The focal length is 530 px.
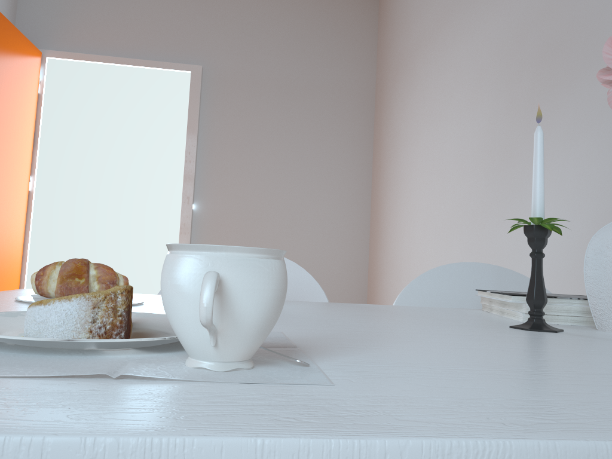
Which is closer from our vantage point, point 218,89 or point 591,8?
point 591,8

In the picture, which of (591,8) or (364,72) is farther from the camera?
(364,72)

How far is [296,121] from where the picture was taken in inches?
132

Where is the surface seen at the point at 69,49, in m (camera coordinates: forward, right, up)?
(3.20, -1.33, 1.05)

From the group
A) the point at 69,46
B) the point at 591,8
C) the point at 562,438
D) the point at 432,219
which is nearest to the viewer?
the point at 562,438

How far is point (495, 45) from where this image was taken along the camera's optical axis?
193 centimetres

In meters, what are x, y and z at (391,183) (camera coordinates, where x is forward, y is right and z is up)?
(3.00, 0.58, 0.23)

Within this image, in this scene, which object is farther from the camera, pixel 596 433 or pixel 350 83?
pixel 350 83

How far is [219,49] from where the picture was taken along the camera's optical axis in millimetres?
3327

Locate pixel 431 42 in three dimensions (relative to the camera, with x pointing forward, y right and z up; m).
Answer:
(2.54, 0.68, 0.87)

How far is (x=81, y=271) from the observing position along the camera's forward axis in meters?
0.70

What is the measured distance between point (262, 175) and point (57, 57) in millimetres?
1406

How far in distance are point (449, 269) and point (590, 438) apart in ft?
3.38

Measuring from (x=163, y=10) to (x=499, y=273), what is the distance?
2.84m

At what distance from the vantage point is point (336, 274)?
3318 mm

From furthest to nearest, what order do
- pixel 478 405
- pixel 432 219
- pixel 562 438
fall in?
pixel 432 219
pixel 478 405
pixel 562 438

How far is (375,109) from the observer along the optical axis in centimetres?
342

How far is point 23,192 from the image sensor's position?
2988 mm

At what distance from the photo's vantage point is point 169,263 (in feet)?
0.99

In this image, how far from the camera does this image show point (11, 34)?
275 centimetres

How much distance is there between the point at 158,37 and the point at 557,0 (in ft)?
7.86

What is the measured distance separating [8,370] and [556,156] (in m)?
1.58

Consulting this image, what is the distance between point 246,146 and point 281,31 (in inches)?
30.9
